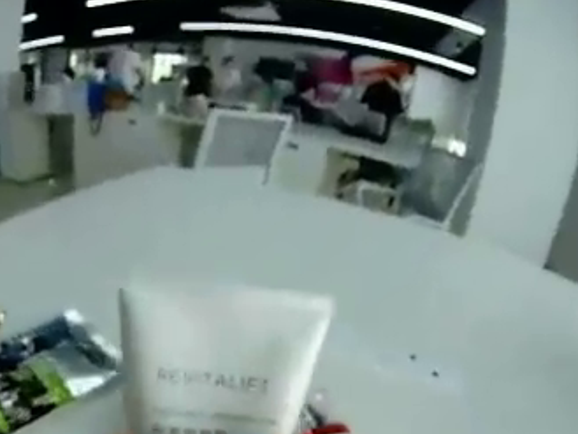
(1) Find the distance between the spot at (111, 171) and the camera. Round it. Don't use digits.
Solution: Two hundred sixty-three centimetres
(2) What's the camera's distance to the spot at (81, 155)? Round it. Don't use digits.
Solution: Two hundred sixty-five centimetres
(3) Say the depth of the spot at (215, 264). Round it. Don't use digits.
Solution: Fifty-one centimetres
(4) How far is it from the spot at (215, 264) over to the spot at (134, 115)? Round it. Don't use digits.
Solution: Two hundred thirty-three centimetres
